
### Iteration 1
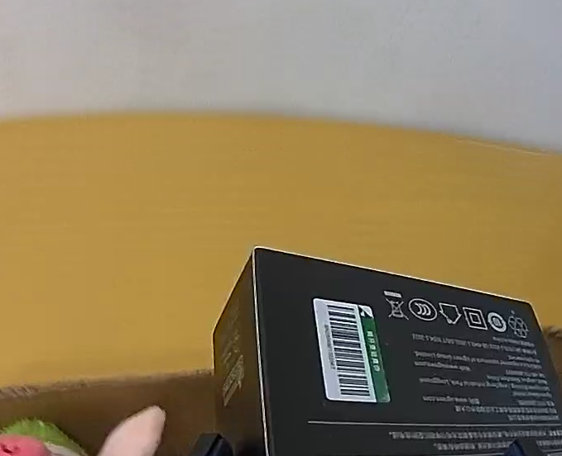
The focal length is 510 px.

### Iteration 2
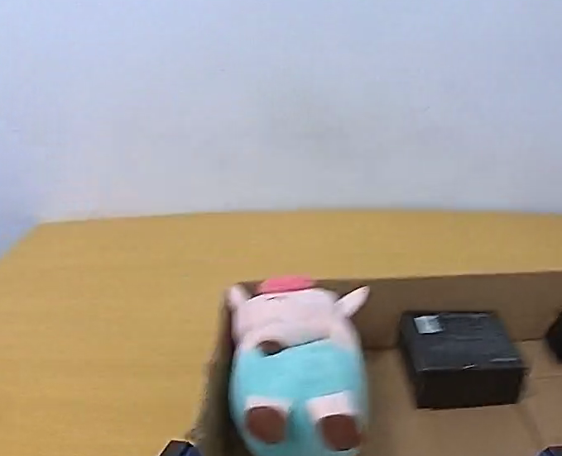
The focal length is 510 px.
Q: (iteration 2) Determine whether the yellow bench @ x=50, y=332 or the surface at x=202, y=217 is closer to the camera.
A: yellow bench @ x=50, y=332
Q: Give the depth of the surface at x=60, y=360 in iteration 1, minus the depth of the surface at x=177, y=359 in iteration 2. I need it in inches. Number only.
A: -7.2
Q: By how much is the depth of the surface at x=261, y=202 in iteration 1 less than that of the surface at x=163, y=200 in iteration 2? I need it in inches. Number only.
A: 17.5
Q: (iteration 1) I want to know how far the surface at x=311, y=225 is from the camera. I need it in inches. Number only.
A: 18.8
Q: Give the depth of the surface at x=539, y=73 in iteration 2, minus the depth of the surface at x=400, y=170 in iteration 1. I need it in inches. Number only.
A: 9.0
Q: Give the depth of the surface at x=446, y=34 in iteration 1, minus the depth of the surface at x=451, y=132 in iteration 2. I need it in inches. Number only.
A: -9.4
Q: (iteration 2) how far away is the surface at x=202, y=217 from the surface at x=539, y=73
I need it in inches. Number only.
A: 26.4
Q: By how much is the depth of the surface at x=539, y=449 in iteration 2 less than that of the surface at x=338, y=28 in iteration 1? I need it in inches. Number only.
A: 10.8
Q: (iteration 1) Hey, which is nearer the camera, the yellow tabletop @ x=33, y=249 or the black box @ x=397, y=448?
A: black box
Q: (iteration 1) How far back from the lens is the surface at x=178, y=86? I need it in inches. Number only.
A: 24.8
